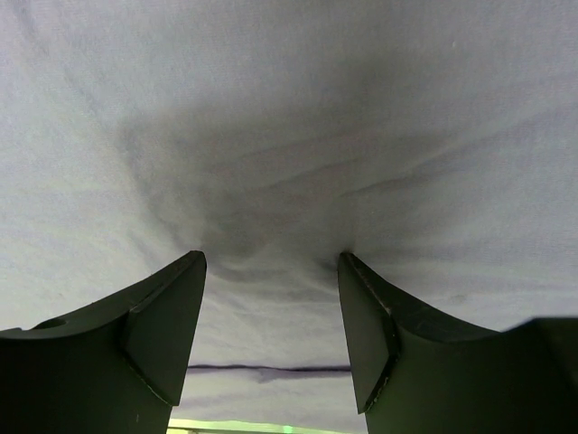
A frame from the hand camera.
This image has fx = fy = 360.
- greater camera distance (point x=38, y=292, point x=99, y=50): Point x=38, y=292
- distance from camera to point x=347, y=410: 279 millimetres
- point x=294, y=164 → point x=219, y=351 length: 163 millimetres
